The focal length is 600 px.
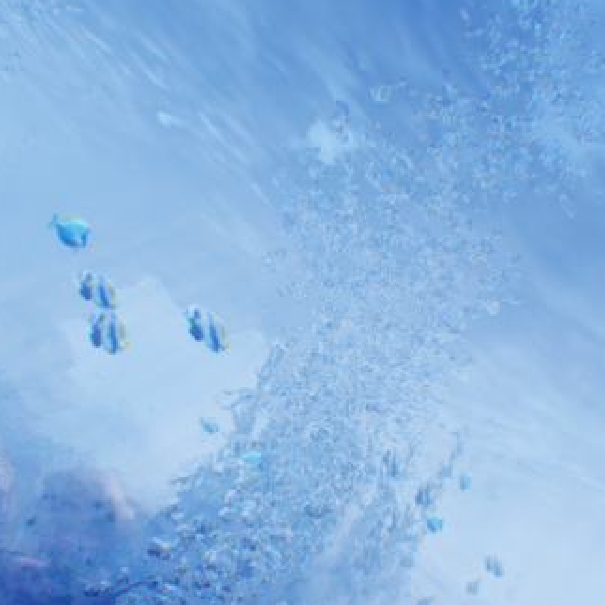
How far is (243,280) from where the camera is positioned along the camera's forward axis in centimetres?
2986

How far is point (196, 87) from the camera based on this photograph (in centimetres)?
1998

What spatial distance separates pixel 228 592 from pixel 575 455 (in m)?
24.6

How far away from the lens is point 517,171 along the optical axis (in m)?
14.5

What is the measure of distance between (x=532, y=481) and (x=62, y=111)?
34.4 meters

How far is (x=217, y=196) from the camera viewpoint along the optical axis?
26.7 m

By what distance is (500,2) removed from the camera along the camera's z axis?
11.2 meters

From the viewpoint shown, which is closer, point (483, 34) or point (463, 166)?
point (483, 34)

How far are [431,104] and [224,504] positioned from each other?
10.3m

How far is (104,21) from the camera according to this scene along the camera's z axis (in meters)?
19.8

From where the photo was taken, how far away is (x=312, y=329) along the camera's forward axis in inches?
1215

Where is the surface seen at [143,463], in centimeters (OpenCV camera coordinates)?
(-1022, 1072, 3925)

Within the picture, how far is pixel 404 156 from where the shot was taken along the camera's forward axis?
1667 centimetres

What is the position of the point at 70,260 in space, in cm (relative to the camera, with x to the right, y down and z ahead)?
(-1144, -185, 3161)

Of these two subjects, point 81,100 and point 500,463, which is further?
point 500,463

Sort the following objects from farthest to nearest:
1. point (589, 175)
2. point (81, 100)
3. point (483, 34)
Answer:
point (81, 100), point (589, 175), point (483, 34)

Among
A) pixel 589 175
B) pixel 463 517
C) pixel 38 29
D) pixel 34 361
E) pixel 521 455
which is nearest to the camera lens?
pixel 589 175

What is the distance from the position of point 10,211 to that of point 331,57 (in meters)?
23.0

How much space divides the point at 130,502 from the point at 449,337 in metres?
15.6

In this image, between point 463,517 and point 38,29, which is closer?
point 38,29

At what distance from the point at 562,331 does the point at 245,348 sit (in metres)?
36.2

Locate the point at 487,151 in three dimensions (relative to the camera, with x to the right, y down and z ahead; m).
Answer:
(4.48, -3.52, 14.57)

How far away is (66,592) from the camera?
658 cm
